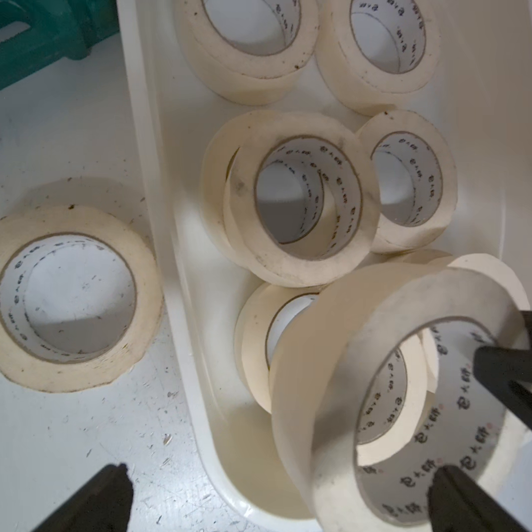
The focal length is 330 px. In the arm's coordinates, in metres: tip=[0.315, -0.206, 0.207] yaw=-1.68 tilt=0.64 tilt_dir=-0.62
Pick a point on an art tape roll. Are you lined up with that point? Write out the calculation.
Art tape roll: pixel (32, 235)
Going straight down, the gripper lands at: (204, 377)
Gap right in the image: about -0.111 m
Gap up in the image: about 0.095 m
Image right, in the arm's axes = (cos(yaw), sin(yaw)) = (cos(-1.68), sin(-1.68)) = (-0.109, -0.994)
Image up, in the arm's axes = (-sin(yaw), cos(yaw)) = (0.994, -0.109)
Move = gap right * image right + gap up * image up = -0.111 * (-0.109, -0.994) + 0.095 * (0.994, -0.109) = (0.107, 0.100) m
Goal = tip + move = (0.315, -0.206) + (0.107, 0.100) = (0.422, -0.106) m
Length of the move = sqrt(0.107^2 + 0.100^2) = 0.146 m
Lined up (within 0.02 m)? 0.146 >= 0.02, so no
